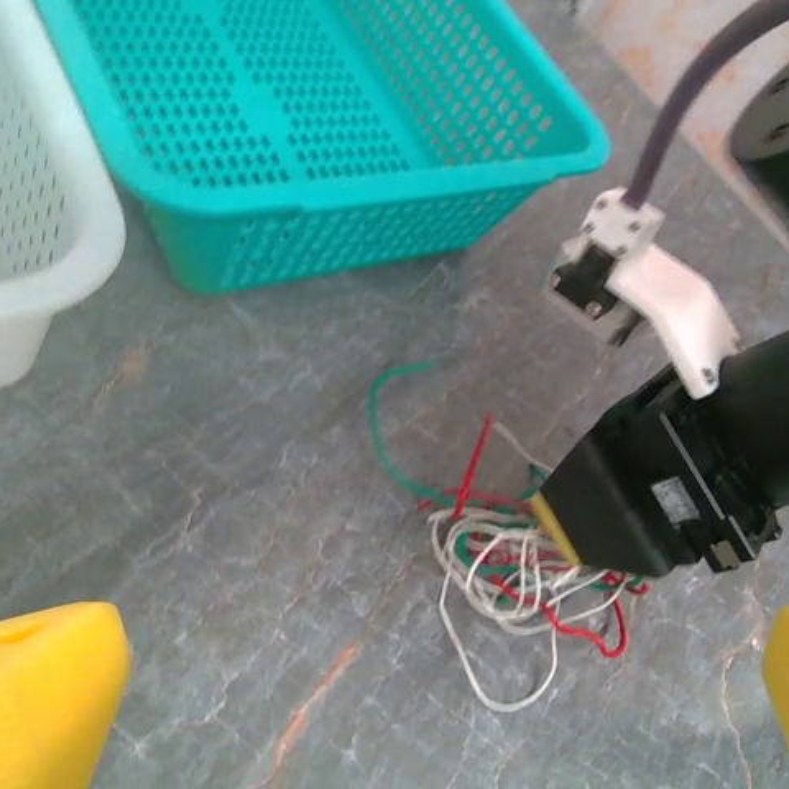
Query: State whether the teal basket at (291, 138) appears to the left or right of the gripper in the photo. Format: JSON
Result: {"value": "left"}
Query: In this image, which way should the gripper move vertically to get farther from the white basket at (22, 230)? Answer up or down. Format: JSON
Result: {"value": "down"}
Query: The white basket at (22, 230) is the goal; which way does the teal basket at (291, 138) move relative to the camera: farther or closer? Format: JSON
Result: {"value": "closer"}
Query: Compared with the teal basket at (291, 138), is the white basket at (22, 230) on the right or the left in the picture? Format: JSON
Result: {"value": "left"}
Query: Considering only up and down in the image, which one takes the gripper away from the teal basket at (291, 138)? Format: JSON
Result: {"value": "down"}
